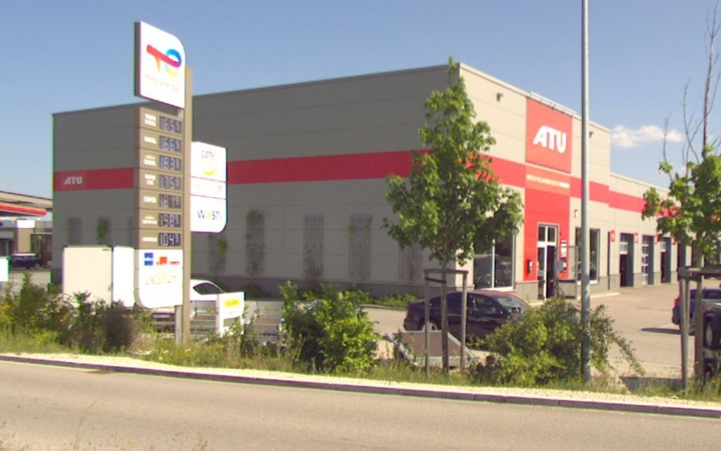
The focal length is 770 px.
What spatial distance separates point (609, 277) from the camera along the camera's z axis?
150 ft

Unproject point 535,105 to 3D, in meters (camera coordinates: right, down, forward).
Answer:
(7.93, -5.28, 34.31)

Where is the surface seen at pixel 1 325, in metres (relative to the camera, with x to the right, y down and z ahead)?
(-8.72, 2.40, 19.74)

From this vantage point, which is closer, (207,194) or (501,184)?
(501,184)

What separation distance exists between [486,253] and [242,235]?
23.2 m

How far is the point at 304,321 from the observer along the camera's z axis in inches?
562

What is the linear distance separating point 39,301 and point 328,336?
786 cm

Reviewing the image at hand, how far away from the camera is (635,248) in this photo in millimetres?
50061

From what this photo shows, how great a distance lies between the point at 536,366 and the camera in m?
10.7

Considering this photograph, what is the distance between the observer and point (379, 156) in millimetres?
30649

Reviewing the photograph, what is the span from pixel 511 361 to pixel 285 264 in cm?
2318

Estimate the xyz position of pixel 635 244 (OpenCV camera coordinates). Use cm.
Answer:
(1843, 116, 4997)

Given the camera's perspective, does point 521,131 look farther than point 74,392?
Yes

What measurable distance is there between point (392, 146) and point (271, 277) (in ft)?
26.4

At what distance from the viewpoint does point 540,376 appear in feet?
34.7

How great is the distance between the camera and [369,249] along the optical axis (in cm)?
3075

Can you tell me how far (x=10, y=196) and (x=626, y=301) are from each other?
48.0 meters

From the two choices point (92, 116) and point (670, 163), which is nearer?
point (670, 163)

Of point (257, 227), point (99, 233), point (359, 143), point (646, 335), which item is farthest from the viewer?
point (99, 233)

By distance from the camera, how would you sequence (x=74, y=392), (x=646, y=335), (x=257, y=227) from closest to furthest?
(x=74, y=392)
(x=646, y=335)
(x=257, y=227)

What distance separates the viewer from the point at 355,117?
3136 centimetres

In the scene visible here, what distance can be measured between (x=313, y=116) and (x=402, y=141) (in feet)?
15.2

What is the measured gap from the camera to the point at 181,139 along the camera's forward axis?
644 inches
